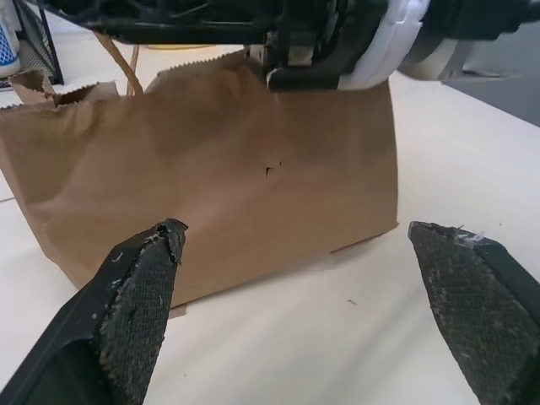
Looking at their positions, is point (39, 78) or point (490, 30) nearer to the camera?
point (490, 30)

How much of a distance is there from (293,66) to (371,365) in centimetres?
18.7

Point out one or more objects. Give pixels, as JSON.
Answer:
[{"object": "brown paper bag", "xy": [211, 177]}]

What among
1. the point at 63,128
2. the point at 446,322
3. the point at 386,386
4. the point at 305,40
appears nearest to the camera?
the point at 446,322

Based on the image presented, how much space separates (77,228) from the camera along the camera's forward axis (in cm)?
16.7

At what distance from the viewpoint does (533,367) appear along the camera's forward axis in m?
0.058

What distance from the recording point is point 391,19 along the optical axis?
10.1cm

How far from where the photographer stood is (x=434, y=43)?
11.1 centimetres

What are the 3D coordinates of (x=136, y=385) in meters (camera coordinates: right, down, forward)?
(-0.027, 0.037, 0.067)

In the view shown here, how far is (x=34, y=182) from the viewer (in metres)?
0.153

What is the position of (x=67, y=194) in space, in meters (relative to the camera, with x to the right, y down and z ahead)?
(-0.097, -0.004, 0.159)

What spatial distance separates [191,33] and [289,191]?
11.8 cm

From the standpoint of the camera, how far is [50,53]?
17.91 inches

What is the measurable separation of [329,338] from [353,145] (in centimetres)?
12.7

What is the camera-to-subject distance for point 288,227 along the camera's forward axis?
20.7cm

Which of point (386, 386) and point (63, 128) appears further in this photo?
point (386, 386)

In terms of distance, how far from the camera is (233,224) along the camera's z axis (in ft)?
0.625

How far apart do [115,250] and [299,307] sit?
17.9 cm
